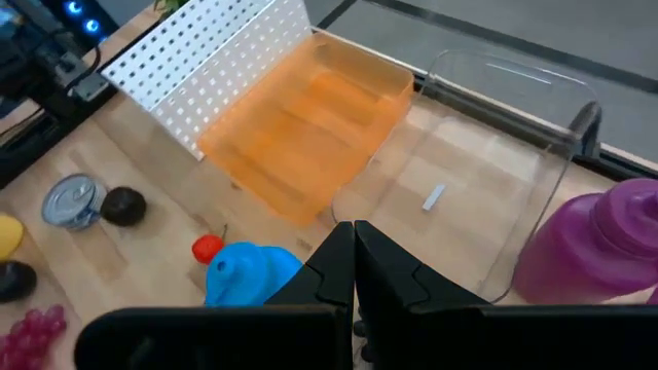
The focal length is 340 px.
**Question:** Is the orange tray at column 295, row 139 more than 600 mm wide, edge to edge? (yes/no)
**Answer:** no

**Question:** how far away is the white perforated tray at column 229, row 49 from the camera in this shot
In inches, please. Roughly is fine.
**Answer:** 18 in

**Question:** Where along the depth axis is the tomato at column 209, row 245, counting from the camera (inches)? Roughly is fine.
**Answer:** 16 in

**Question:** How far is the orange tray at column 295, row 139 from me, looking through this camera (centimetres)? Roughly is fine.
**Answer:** 50 cm

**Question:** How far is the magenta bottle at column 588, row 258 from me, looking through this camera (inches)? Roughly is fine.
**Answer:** 9 in

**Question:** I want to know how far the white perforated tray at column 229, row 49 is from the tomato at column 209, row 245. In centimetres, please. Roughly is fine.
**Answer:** 26 cm

